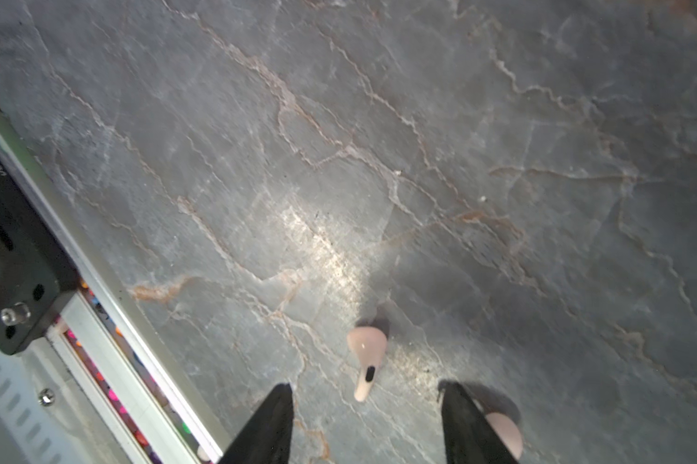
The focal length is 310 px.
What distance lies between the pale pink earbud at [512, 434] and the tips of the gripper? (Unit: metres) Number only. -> 0.07
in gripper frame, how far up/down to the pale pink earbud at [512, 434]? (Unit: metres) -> down by 0.03
